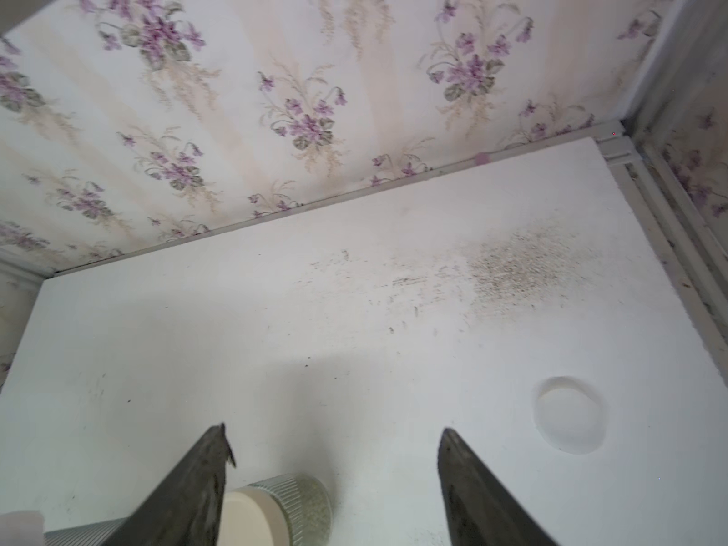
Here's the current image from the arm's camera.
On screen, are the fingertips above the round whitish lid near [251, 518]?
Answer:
yes
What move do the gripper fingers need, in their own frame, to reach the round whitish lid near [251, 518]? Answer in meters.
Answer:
left by 0.060 meters, then down by 0.173 meters, then forward by 0.067 meters
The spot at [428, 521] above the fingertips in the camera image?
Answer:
no
